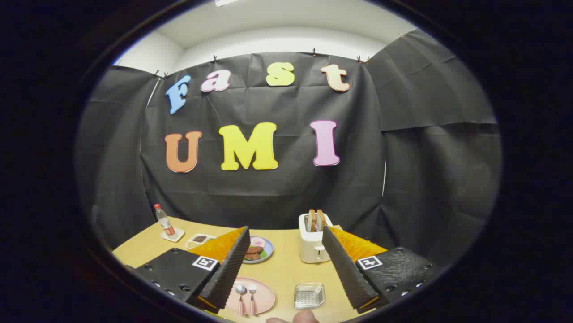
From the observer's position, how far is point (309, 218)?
0.517 meters

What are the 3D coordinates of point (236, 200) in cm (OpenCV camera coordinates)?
(-31.7, 24.4, 78.4)

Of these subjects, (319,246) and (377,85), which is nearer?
(319,246)

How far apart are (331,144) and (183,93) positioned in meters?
1.179

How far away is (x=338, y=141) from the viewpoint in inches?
32.32

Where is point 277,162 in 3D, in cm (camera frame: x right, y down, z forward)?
(-7.2, -1.3, 81.5)

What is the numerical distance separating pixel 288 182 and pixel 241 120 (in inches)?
19.96

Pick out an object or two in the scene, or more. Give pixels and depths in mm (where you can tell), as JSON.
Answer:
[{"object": "pink plate", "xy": [264, 300]}, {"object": "blue plate", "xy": [258, 250], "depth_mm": 470}, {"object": "white toaster", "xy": [314, 244], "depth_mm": 383}, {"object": "bottle", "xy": [164, 220]}, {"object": "small square coaster", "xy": [173, 235]}, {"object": "wire cutlery holder", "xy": [309, 295]}]

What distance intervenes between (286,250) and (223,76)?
126.4 centimetres

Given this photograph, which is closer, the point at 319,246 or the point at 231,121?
the point at 319,246

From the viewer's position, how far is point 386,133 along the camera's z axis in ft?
2.497

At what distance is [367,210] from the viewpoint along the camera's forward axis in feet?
2.660

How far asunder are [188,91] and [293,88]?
80.7 centimetres

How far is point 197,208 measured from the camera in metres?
0.750

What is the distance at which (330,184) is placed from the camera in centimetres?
84.6

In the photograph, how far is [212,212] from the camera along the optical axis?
2.505 feet

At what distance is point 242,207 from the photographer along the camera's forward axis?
30.98 inches
